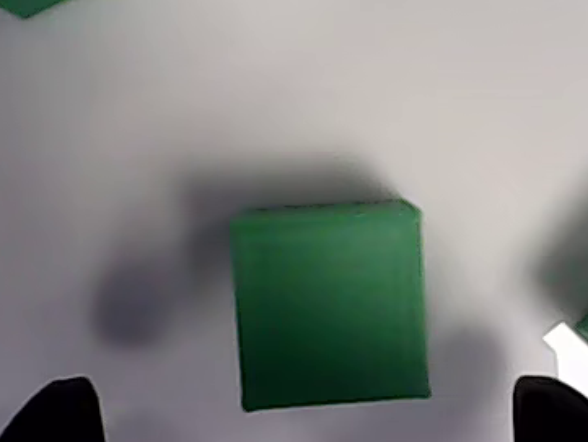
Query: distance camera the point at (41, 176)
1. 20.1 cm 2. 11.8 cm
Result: 2
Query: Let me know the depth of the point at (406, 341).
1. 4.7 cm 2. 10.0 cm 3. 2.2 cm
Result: 2
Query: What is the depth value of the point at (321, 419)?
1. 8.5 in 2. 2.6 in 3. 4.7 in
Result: 3
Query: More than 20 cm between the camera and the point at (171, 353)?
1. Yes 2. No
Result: 2
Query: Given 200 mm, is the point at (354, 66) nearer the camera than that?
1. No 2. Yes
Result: 2
